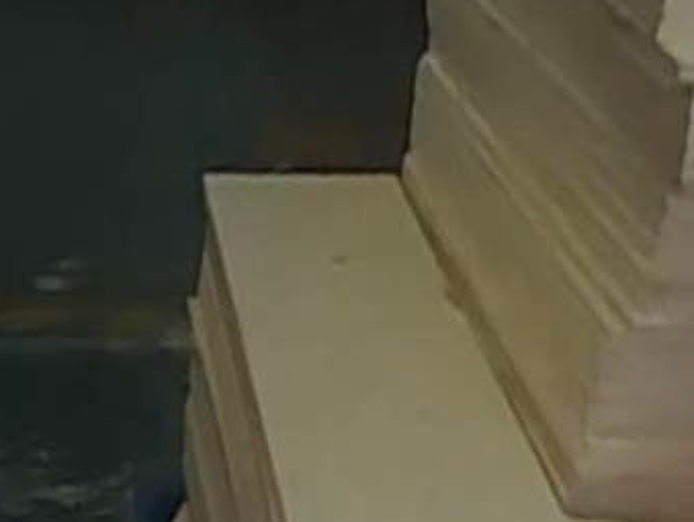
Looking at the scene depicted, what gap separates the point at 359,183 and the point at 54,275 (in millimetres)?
1323

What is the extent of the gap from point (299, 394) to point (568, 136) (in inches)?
12.80

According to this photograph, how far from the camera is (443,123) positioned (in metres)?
1.60

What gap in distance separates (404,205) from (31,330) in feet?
3.96

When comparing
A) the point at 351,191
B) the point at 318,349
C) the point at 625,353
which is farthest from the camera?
the point at 351,191

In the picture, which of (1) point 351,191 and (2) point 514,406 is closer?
(2) point 514,406

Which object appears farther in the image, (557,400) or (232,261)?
(232,261)

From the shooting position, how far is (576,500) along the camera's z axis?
126.8 centimetres

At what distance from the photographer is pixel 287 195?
171.1 centimetres

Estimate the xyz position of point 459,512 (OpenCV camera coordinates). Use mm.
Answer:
(86, 195, 1253)

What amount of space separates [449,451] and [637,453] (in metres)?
0.16

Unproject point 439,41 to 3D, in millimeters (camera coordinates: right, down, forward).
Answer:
(88, -211, 1549)

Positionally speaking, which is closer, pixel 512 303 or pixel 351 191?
pixel 512 303

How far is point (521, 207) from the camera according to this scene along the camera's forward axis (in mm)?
1406

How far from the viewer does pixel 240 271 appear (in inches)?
63.33

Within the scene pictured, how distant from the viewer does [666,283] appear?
1197 mm

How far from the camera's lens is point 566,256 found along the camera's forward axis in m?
1.34

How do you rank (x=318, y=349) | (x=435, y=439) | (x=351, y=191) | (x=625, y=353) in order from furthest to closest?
(x=351, y=191), (x=318, y=349), (x=435, y=439), (x=625, y=353)

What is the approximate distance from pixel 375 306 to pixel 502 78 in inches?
10.16

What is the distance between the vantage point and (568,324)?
51.59 inches

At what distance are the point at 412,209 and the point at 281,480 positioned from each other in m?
0.39

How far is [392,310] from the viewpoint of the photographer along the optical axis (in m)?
1.55

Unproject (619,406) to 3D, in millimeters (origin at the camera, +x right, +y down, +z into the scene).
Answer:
(205, 110, 1235)
